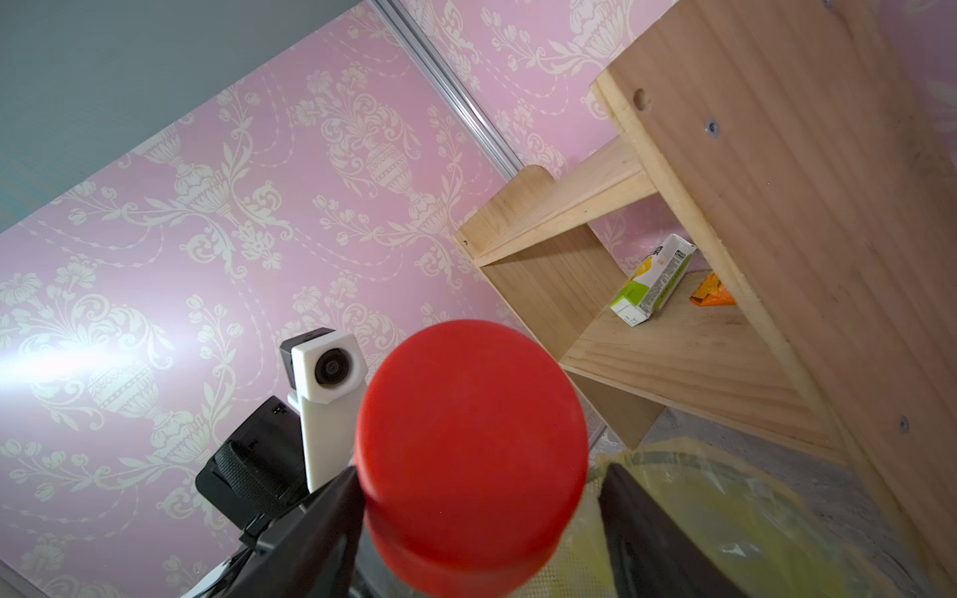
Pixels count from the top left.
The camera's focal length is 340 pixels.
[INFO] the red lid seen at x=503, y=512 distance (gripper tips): 0.7 inches.
